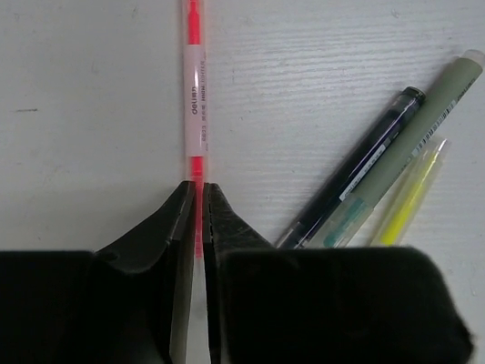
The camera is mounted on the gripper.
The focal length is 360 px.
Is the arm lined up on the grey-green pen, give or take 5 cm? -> No
